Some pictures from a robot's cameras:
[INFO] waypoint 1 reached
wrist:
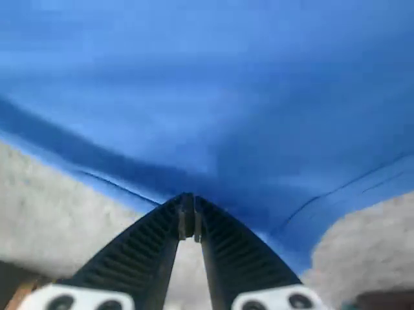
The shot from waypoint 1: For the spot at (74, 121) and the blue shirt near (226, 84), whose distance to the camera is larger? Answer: Looks like the spot at (74, 121).
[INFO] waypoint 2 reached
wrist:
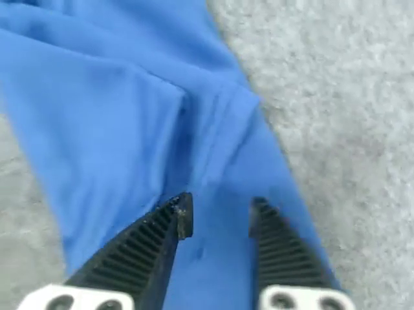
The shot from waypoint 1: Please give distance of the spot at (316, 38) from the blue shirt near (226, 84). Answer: About 3.5 cm.
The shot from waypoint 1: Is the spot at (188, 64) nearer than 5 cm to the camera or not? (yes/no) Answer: No
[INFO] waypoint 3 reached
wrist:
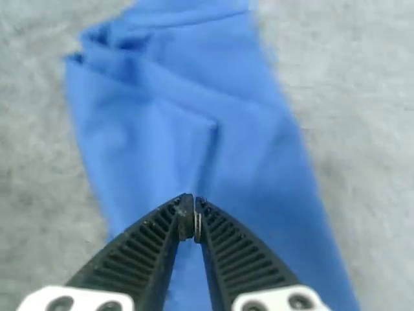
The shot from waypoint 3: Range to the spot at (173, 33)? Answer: Estimated at 17.0 cm.
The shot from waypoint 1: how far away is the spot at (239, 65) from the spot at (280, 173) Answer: Best guess: 5.7 cm.
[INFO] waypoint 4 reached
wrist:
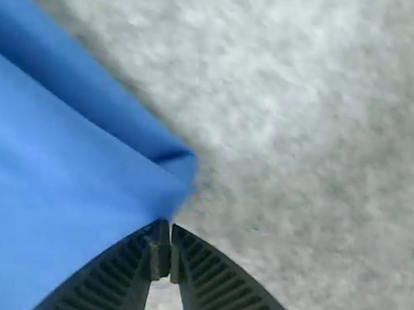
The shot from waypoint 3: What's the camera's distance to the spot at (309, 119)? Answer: 19.1 cm from the camera.
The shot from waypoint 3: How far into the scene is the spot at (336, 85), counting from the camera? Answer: 19.1 cm from the camera.
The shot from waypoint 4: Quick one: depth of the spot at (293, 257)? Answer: Approximately 14.7 cm.
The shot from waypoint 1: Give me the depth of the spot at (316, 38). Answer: It's about 9.8 cm away.
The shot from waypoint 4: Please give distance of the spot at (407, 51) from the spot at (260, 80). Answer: I get 5.0 cm.
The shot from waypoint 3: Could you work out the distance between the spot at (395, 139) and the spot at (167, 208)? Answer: Around 17.0 cm.
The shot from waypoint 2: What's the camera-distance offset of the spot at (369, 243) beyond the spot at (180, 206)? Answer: By about 6.8 cm.
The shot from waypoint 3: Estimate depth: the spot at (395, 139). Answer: Maybe 20.2 cm.
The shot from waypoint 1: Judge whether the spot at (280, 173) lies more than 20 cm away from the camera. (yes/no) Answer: No
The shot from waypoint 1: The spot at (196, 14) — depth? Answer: Maybe 9.8 cm.
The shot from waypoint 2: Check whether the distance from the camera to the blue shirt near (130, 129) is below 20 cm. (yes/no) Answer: Yes
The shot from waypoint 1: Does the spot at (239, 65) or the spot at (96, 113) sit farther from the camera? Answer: That would be the spot at (96, 113).
